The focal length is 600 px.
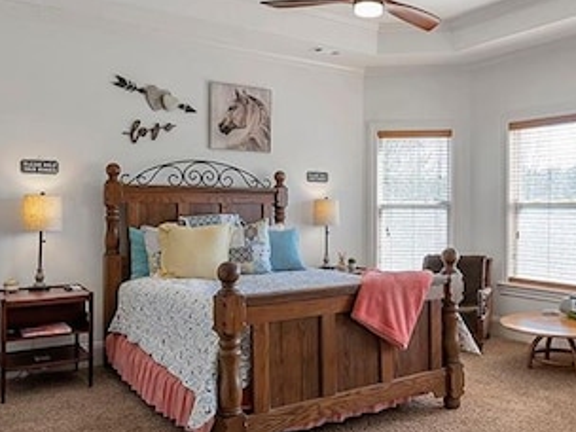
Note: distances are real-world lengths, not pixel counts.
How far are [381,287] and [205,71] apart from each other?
2860 millimetres

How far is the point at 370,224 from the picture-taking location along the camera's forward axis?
6221 mm

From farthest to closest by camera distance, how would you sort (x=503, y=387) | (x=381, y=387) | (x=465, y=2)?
1. (x=465, y=2)
2. (x=503, y=387)
3. (x=381, y=387)

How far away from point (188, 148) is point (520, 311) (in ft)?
11.3

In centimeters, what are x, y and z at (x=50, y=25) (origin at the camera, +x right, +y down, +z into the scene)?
(-178, -145, 473)

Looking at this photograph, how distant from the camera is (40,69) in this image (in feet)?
15.4

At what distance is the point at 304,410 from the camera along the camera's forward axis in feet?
10.6

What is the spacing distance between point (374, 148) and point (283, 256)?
1.88 m

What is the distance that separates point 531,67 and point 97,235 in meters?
4.12

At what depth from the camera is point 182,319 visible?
11.5 ft

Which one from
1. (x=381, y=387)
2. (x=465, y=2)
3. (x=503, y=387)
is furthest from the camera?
(x=465, y=2)

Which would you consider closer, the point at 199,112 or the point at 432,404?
the point at 432,404

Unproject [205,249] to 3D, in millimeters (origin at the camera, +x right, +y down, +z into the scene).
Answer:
(-579, 238, 4407)

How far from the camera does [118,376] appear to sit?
15.2 feet

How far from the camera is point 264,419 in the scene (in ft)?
10.1

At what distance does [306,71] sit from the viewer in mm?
5912

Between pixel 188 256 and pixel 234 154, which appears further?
pixel 234 154

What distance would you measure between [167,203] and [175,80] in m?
1.07

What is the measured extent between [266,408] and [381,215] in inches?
136

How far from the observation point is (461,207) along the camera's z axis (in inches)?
238

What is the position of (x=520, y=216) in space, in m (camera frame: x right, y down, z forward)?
(2.27, 0.01, 5.62)

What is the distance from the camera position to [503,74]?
18.6 ft

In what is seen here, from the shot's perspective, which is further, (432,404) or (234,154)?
(234,154)
